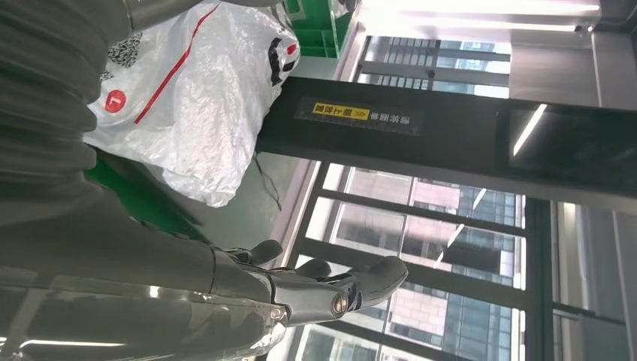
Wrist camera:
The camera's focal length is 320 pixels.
Q: How far does the spot at pixel <611, 190> lie from the point of view of this shot, in m? Just the number.
A: 0.386
